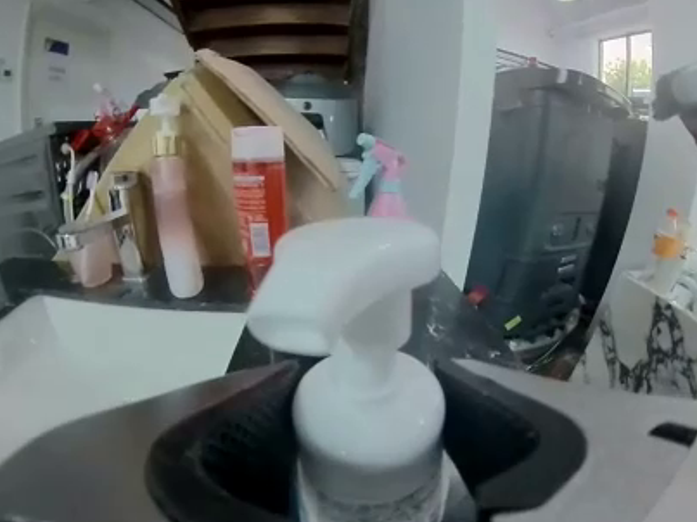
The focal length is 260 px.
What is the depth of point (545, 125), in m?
0.675
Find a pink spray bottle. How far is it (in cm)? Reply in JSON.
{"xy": [388, 182], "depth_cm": 32.8}
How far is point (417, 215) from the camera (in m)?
0.890
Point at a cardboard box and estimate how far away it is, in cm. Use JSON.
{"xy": [220, 121], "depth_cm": 29.8}
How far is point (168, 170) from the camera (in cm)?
27.2
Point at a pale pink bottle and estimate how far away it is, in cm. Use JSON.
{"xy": [177, 225], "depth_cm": 29.3}
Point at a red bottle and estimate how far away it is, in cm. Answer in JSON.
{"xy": [258, 203], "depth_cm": 26.9}
